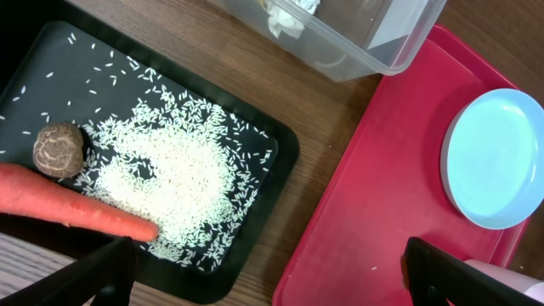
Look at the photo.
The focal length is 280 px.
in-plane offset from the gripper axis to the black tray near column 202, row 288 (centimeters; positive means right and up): [-7.1, -17.8]
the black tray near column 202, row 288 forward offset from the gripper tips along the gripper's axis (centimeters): 12.3
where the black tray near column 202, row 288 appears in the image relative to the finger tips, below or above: below
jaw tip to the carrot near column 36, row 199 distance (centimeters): 23.2
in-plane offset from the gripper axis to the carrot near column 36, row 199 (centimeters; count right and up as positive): [-19.3, -6.0]
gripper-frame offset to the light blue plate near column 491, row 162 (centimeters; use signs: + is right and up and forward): [30.4, -10.5, 26.4]
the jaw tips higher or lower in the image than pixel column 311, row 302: higher
